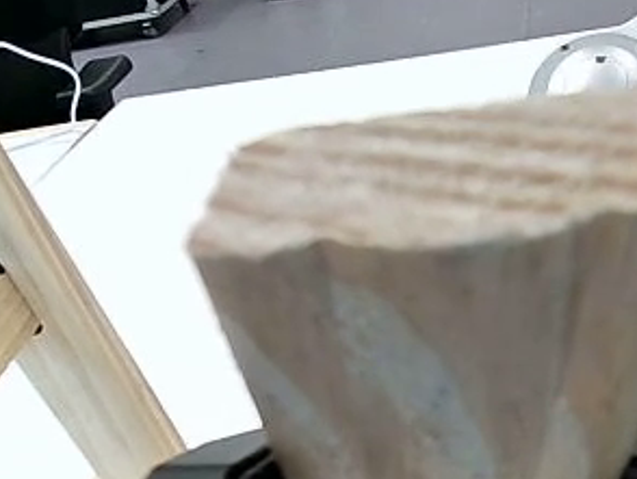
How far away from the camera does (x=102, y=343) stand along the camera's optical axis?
8.68 inches

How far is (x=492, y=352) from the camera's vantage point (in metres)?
0.06

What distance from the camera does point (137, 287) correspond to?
47.2 cm

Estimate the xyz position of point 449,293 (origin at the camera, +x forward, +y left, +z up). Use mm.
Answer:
(60, -12, -5)

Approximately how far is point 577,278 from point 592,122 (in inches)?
0.62

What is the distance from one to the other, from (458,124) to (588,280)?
0.80 inches

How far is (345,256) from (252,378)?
0.059ft

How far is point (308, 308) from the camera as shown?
0.210 feet

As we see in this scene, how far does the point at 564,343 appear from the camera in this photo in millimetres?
60

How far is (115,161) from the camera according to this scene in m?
0.66

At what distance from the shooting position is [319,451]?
73 millimetres

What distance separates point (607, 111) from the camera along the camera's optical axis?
64mm

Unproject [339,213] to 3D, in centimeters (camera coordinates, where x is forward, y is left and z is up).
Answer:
(6.3, -0.2, 0.2)

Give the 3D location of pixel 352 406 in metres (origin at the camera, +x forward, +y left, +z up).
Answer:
(0.068, -0.003, -0.017)

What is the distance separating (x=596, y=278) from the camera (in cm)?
5.7
